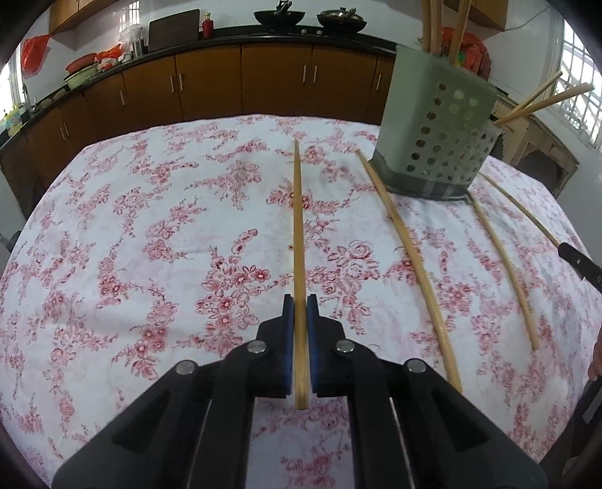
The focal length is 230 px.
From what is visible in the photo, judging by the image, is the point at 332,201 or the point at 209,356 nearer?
the point at 209,356

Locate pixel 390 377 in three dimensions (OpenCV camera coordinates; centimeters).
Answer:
(3.0, 4.4, 6.5)

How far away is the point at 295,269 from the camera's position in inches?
5.67

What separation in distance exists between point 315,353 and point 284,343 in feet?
0.040

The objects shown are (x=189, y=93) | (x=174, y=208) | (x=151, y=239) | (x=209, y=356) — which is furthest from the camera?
(x=189, y=93)

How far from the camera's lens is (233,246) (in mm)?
162

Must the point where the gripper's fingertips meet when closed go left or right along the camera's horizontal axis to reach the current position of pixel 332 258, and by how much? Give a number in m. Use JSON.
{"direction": "right", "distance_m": 0.023}

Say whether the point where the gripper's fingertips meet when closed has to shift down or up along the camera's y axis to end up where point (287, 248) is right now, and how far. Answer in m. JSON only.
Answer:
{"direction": "up", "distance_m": 0.033}

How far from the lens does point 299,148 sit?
25.4 cm

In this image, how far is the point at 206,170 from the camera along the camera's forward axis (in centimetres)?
21.7

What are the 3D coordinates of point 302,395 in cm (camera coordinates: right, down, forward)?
(0.1, 6.7, 8.7)

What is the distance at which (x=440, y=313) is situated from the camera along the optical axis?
0.453 feet

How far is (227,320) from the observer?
5.02 inches

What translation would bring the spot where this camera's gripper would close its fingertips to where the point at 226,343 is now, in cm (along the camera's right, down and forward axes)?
(-4.2, 2.1, -1.2)

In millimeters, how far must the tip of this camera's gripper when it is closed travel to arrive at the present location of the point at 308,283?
22

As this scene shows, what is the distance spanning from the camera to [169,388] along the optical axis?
51 millimetres

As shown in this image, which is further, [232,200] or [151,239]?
[232,200]

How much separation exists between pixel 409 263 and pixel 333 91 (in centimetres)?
132.7

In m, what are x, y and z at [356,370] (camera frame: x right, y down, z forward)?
(0.018, 0.039, 0.064)

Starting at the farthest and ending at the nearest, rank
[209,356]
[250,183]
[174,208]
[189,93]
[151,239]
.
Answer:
[189,93] → [250,183] → [174,208] → [151,239] → [209,356]

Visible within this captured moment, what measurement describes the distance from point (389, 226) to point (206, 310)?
0.157m

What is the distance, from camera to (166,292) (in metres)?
0.133

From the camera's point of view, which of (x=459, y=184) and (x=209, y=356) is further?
(x=459, y=184)

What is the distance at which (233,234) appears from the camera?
6.63 inches

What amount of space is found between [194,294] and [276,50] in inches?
51.72

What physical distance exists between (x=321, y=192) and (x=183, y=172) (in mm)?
147

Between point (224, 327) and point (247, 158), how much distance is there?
181 mm
